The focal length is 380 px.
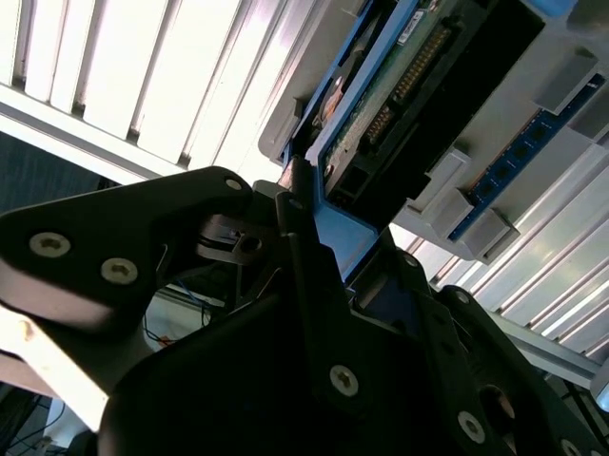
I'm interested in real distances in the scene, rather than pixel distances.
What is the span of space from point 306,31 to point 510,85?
136 mm

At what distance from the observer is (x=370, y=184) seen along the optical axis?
12.0cm

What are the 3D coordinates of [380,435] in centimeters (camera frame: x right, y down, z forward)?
(1.3, 3.6, 6.4)

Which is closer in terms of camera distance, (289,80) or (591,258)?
(289,80)

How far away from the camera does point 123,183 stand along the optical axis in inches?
11.56

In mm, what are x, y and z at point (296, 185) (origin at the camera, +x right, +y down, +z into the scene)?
(-2, -14, 133)

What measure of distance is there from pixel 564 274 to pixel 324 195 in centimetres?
31.1

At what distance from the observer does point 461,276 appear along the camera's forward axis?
1.106ft

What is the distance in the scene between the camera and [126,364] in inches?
2.58

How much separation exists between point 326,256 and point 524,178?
9.67 inches

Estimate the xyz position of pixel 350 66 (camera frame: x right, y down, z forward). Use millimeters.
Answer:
(22, -76, 178)

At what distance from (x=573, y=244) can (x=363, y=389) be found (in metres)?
0.334

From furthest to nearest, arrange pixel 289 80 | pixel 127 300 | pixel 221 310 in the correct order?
pixel 221 310 → pixel 289 80 → pixel 127 300

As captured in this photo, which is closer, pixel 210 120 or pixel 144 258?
pixel 144 258

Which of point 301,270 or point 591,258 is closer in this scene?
point 301,270

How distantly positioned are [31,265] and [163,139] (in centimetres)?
23.1

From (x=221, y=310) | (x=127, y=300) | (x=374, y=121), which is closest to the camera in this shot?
(x=127, y=300)

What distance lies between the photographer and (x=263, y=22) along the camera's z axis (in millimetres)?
233

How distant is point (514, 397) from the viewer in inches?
3.63

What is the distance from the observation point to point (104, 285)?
6.5 centimetres

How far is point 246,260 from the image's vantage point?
108mm

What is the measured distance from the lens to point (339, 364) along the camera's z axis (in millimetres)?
67

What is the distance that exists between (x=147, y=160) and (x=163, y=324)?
1.179m
